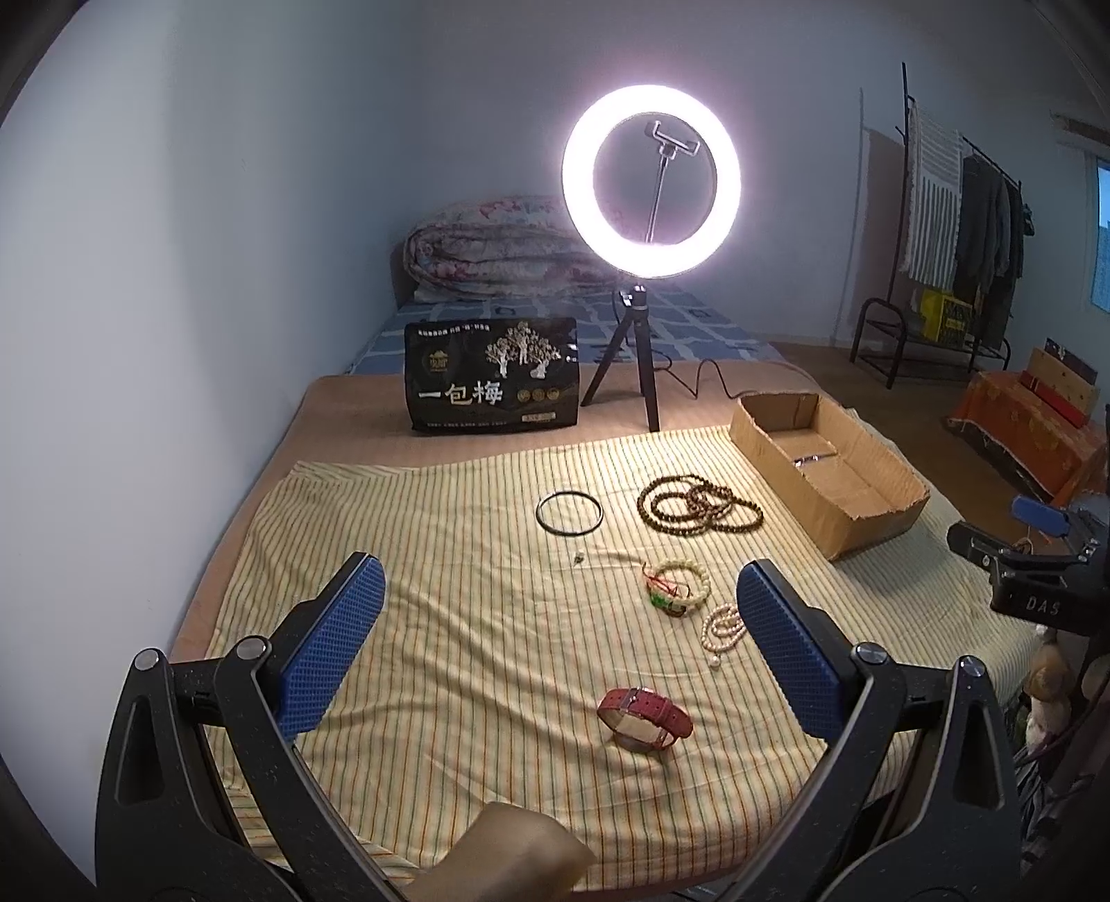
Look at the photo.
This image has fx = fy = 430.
Where in the image do you see the yellow striped cloth, and how far from the camera (in metres)?
=> (444, 555), 0.396 metres
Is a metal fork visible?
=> no
Point to a tripod.
=> (639, 332)
Find a black snack bag. Give the pixel, then the depth in metres.
=> (492, 378), 0.568 metres
